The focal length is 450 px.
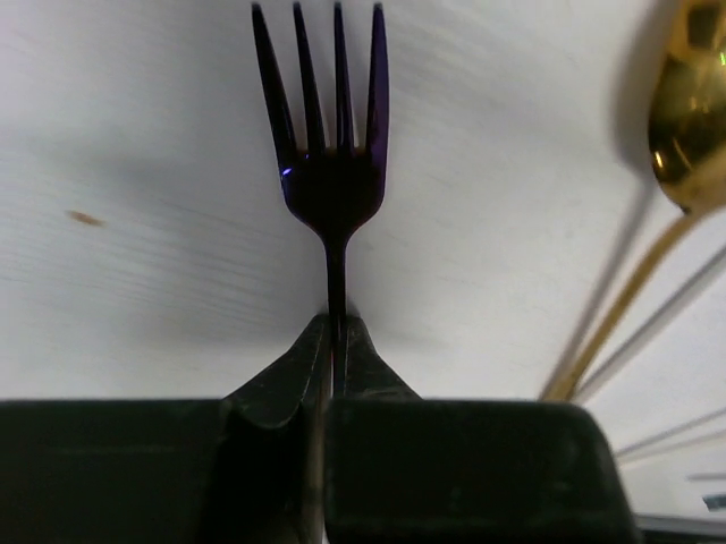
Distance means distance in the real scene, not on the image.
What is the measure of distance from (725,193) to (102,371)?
0.665ft

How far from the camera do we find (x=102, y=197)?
0.349 feet

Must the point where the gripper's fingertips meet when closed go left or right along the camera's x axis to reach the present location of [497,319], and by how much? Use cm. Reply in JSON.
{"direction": "right", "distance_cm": 5.4}

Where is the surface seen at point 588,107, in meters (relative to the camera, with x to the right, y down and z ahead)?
(0.049, -0.035, 0.092)

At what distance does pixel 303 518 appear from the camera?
0.240ft

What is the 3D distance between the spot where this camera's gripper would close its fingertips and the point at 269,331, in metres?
0.02

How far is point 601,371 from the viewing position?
0.18 m

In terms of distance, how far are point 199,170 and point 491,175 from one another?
0.223 feet

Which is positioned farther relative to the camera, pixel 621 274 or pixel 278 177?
pixel 621 274

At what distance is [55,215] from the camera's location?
4.35 inches

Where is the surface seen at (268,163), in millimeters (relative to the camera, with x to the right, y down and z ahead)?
(-19, -25, 100)

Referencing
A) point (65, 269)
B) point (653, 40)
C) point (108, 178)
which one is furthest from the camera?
point (65, 269)

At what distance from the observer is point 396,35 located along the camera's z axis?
8.0cm

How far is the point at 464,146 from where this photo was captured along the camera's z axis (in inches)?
3.88

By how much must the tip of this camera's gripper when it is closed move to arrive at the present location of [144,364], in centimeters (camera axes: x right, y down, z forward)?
(-7.5, 1.7, 1.9)

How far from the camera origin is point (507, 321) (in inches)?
5.99

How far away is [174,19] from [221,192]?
3.8 centimetres

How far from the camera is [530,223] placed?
0.12 metres

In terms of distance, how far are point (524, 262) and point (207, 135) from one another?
9.2cm

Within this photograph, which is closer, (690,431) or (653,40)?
(653,40)

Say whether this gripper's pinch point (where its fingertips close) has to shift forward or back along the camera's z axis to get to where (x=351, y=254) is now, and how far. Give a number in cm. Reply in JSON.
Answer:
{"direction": "back", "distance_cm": 2.5}

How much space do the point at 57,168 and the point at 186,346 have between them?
7.8 cm

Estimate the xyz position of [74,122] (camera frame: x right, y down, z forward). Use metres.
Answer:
(-0.058, -0.032, 0.091)

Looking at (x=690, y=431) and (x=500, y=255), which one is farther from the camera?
(x=690, y=431)

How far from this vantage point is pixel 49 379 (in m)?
0.17

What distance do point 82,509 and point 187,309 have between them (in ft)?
0.39

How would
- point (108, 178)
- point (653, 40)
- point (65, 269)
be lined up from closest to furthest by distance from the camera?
point (653, 40) → point (108, 178) → point (65, 269)
